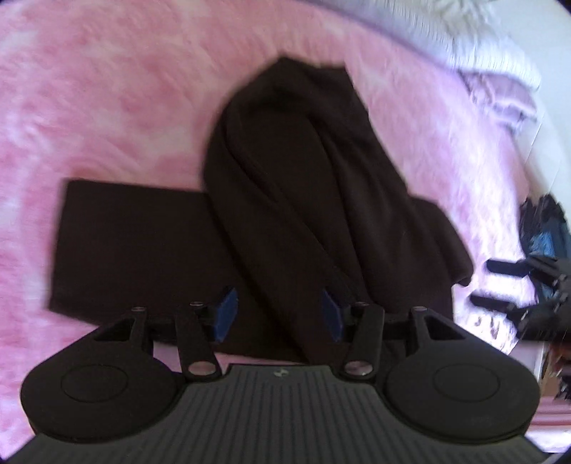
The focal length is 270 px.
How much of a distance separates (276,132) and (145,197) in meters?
0.12

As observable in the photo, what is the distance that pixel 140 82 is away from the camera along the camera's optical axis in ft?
0.63

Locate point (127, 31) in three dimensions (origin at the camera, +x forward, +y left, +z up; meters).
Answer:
(0.193, 0.170, 0.225)

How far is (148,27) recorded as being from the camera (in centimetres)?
20.4

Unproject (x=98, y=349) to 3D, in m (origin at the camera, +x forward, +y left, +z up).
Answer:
(0.059, 0.053, -0.034)

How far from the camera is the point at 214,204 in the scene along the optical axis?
7.49 inches

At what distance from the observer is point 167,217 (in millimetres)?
180

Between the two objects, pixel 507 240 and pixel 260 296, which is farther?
pixel 507 240

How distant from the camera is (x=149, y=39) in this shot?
0.20 meters

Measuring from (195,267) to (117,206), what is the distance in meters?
0.07

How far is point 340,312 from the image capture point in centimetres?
10.6

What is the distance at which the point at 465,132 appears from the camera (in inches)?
17.56

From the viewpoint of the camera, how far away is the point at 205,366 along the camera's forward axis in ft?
0.20

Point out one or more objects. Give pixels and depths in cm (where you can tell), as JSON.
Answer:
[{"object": "dark brown garment", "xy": [285, 186], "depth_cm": 21.0}, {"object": "lilac pillow", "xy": [500, 93]}, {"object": "pink bedspread", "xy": [106, 106], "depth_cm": 17.5}]

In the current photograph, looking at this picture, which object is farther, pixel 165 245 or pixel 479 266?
pixel 479 266

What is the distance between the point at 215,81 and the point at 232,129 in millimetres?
66

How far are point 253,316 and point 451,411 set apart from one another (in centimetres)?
15.7

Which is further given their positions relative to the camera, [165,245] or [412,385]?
[165,245]
